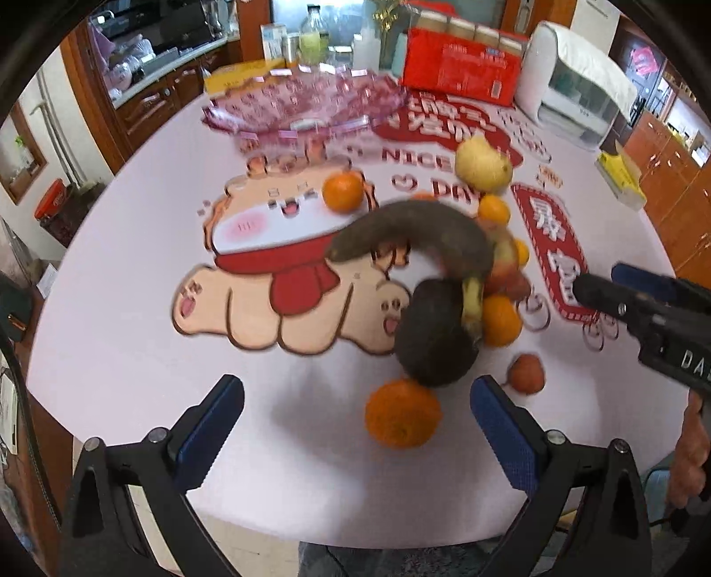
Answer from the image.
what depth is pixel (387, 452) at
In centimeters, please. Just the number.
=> 16.5
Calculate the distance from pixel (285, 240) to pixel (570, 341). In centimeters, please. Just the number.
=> 29.3
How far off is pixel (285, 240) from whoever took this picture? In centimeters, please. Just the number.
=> 23.9
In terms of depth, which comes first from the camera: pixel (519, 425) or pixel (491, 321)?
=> pixel (519, 425)
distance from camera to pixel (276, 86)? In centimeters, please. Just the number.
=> 33.5
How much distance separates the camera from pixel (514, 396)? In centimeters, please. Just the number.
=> 18.2
